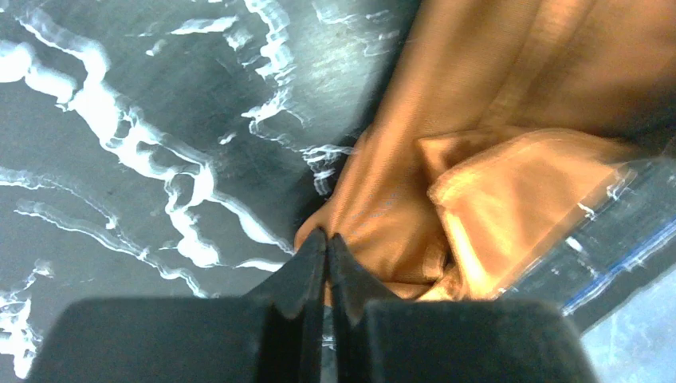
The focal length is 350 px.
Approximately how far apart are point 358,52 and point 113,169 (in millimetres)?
107

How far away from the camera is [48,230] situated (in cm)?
13.9

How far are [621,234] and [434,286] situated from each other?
162 millimetres

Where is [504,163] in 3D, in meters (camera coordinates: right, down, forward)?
(0.080, -0.014, 0.160)

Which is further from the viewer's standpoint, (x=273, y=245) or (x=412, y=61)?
(x=273, y=245)

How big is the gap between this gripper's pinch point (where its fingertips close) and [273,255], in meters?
0.039

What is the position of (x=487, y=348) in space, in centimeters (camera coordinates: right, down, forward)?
(1.4, 1.4, 3.0)

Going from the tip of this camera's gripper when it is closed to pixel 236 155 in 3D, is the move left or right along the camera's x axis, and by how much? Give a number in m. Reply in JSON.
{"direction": "left", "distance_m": 0.037}

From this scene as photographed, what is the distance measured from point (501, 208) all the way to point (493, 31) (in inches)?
3.11

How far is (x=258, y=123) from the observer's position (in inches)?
5.50

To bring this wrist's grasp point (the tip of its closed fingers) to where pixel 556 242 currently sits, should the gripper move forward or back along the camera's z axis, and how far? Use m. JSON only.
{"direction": "forward", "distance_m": 0.079}

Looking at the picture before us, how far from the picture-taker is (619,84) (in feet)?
0.524

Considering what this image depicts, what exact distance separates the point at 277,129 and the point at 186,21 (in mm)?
49

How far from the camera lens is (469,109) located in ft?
0.512

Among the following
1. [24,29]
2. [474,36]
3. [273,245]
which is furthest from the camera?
[273,245]

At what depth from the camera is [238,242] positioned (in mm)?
166

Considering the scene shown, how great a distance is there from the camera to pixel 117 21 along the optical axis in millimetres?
111

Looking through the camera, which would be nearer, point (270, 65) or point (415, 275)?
point (270, 65)

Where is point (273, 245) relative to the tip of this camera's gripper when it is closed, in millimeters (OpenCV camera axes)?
(-26, 7, 22)

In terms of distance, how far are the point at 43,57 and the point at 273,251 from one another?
0.116 meters

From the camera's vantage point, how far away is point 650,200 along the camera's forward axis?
8.95 inches

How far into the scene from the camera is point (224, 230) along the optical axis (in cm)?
16.0

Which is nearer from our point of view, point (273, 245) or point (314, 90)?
point (314, 90)

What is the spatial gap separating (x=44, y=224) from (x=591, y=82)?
0.245 m

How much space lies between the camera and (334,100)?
14.3cm

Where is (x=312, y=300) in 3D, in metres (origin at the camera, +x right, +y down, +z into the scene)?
(-0.004, 0.024, 0.079)

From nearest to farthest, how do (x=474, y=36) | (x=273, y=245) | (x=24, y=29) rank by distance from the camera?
(x=24, y=29)
(x=474, y=36)
(x=273, y=245)
